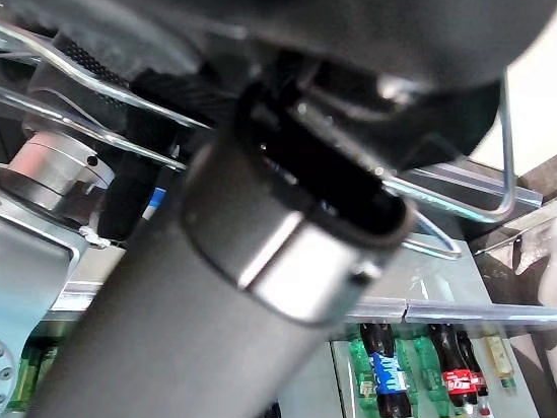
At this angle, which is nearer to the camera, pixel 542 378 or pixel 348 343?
pixel 348 343

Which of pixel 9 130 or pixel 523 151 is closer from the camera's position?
pixel 9 130

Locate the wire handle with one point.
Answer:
(491,216)

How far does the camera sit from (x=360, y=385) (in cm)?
70.4

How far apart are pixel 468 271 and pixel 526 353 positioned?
0.402 meters

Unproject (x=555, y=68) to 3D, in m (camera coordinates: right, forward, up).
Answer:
(0.662, 0.759, 0.334)

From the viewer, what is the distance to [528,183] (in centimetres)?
112.7

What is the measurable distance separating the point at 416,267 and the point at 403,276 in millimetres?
88

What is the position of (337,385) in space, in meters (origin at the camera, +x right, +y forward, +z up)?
(0.144, 0.712, -0.428)

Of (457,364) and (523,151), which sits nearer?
(457,364)

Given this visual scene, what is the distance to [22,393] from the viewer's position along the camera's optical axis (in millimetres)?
436

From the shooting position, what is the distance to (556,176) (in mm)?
1055

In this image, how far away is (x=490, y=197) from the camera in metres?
0.984

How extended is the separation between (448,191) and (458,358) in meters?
0.490

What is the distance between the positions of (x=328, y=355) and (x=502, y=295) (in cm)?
97.2

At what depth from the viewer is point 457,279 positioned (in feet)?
3.696

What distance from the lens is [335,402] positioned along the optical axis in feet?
2.252

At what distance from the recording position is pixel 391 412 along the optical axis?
49.7 centimetres
